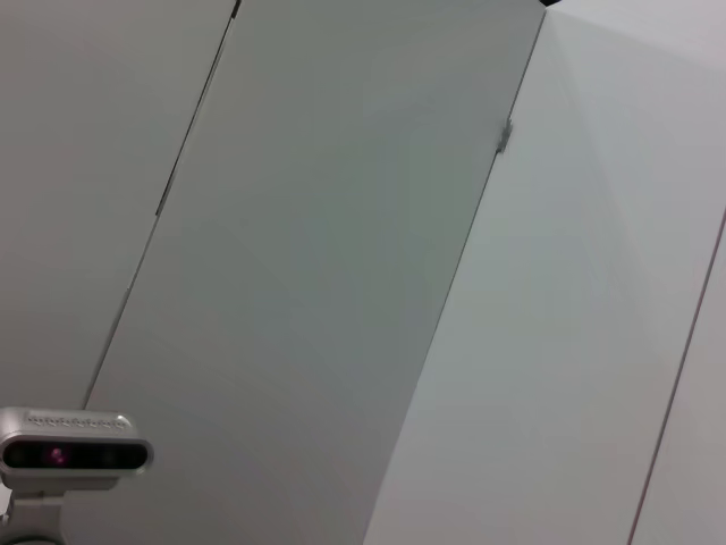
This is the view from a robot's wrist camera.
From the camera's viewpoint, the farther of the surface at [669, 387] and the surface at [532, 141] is the surface at [532, 141].
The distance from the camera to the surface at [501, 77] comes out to 98.9 cm.
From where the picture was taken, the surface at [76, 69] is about 72.8 cm away.
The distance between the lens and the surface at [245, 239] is 81.9 cm.
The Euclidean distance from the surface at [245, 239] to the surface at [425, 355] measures 30.4 cm.
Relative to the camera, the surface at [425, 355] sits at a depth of 95.0 cm.
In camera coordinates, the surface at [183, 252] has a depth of 78.6 cm.
